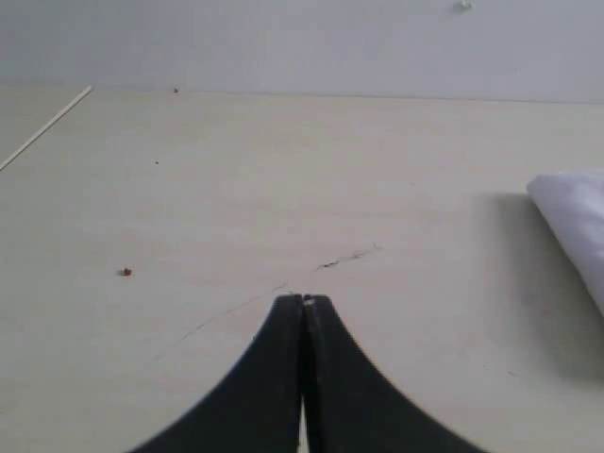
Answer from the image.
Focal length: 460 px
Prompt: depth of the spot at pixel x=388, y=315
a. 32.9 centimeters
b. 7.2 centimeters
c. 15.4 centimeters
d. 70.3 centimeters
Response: a

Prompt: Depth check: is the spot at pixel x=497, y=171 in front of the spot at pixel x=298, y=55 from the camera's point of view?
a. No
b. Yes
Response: b

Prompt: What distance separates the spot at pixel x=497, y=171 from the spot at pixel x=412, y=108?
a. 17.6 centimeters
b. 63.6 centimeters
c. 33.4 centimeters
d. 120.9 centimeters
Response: a

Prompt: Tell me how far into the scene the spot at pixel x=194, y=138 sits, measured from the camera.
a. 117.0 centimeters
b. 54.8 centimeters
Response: b

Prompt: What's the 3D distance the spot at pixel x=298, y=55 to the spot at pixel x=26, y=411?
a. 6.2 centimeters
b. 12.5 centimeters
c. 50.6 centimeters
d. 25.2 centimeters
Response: c

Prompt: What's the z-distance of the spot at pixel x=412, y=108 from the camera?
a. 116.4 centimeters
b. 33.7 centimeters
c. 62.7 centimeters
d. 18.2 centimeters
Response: c

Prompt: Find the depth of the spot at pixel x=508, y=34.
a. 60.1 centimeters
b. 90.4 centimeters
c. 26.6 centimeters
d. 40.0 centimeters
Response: a

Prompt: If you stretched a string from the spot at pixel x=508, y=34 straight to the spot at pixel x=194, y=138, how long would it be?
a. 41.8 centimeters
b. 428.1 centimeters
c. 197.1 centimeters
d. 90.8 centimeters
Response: a

